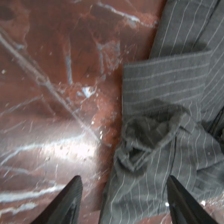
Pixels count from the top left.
Prompt: find the forward offset of the cloth located at (178, 87) from the fingertips along the gripper's axis
Use centimeters.
Response: 8 centimetres.

Prompt: Align with the cloth located at (178, 87): left or right?
Response: Right.

